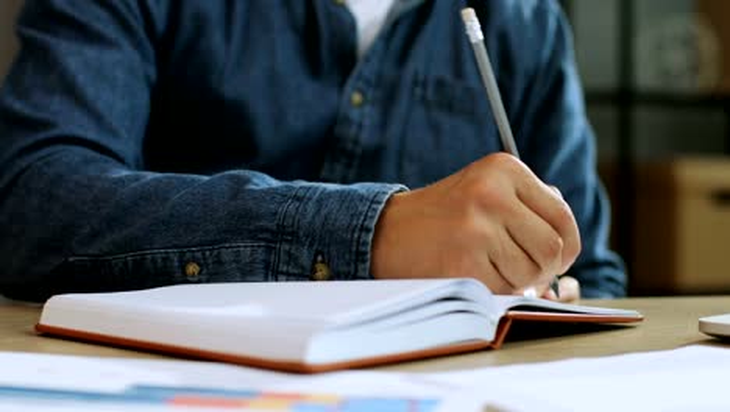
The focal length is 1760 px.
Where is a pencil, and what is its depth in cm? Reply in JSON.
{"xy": [493, 102], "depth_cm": 90.2}
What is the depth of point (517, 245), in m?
0.844
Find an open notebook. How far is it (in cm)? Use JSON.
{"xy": [308, 322], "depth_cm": 67.8}
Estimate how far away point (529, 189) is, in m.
0.836
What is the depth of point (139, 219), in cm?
92.3
